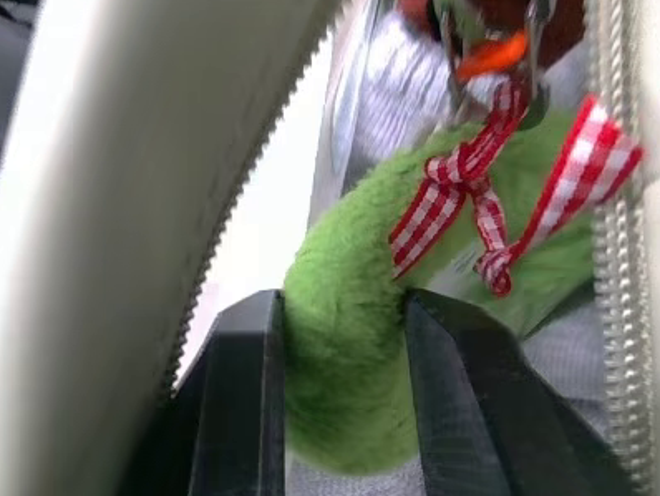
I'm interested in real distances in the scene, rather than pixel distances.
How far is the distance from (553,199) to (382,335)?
0.104 feet

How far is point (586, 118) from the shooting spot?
9.2cm

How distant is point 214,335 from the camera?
79mm

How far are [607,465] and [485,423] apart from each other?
0.012 meters

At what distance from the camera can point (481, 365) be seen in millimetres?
72

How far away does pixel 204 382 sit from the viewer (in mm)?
69

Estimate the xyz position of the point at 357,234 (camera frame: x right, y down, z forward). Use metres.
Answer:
(0.004, -0.002, 0.097)

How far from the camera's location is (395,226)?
0.318ft

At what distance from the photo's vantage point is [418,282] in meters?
0.099

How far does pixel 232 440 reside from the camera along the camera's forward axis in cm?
6.0

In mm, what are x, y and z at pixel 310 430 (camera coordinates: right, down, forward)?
(-3, 27, 97)

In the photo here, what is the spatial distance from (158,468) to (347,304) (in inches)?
1.57

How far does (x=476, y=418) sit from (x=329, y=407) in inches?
1.36

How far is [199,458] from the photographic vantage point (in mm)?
59

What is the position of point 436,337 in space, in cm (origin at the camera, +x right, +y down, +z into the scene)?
(1.3, 1.1, 8.1)

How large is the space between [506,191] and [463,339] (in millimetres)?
34

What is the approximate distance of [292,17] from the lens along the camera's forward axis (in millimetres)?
69
